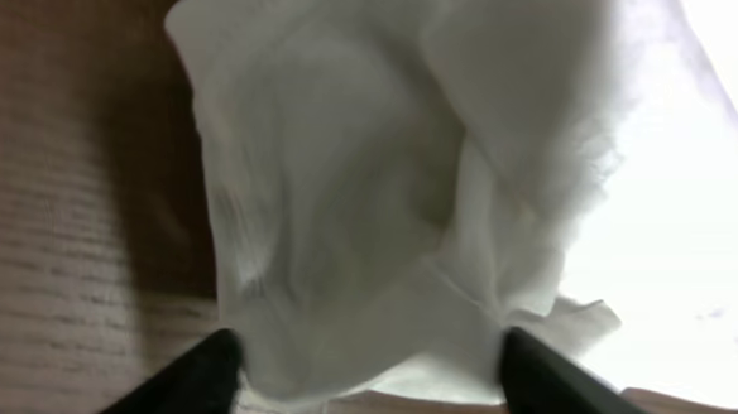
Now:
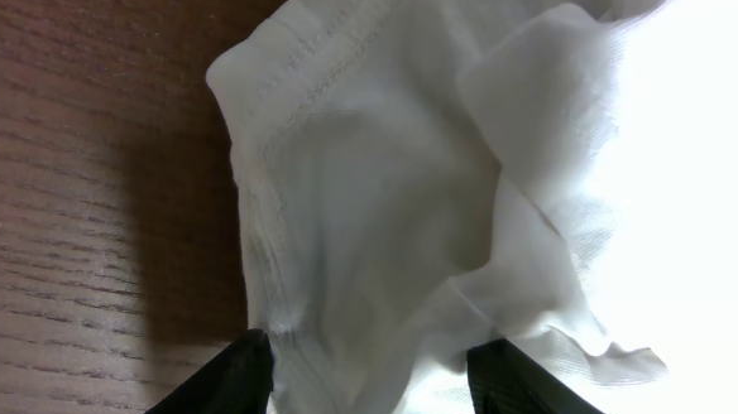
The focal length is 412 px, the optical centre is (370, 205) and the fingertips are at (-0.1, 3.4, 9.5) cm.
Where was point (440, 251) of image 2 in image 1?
[403, 206]
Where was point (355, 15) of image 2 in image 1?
out of view
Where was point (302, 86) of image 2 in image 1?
[263, 33]
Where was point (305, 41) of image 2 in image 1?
out of view
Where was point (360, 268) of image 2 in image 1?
[325, 217]
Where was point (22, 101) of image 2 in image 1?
out of view
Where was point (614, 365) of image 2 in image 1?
[570, 321]
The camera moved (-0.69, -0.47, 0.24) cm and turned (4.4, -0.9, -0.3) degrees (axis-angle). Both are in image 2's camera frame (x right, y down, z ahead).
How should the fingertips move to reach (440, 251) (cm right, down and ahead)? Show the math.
In image 1: (403, 206)
Lens distortion: small
With the camera's turn undone = (403, 206) rotated by (-4.4, 0.9, 0.3) degrees = (410, 238)
Disparity in x = 410 − 440 = -30 px
Pixels from centre = 410 − 370 = 40 px
Depth = (focal length × move right − pixels from centre × move ahead) ÷ disparity = (412 × (-0.69) − 40 × 0.24) ÷ (-30) = (-284.28 − 9.6) ÷ (-30) = -293.88 ÷ (-30) = 9.8 cm
Right of the camera = (x − centre x) × depth ÷ focal length = (440 − 370) × 9.8 ÷ 412 = 1.7 cm
Down from the camera = (y − centre y) × depth ÷ focal length = (251 − 205) × 9.8 ÷ 412 = 1.1 cm
From the fingertips = (right, down, depth) − fingertips = (1.7, 1.1, 9.8) − (-0.1, 3.4, 9.5) = (1.8, -2.3, 0.3) cm
Would the fingertips close on that exact spot? no
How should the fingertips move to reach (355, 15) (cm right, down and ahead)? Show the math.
In image 1: out of view, so can't triangulate
Depth by eye ≈ 8.3 cm
Right of the camera = (x − centre x) × depth ÷ focal length = (355 − 370) × 8.3 ÷ 412 = -0.3 cm
Down from the camera = (y − centre y) × depth ÷ focal length = (15 − 205) × 8.3 ÷ 412 = -3.8 cm
From the fingertips = (right, down, depth) − fingertips = (-0.3, -3.8, 8.3) − (-0.1, 3.4, 9.5) = (-0.2, -7.2, -1.2) cm
Would the fingertips close on that exact spot? no
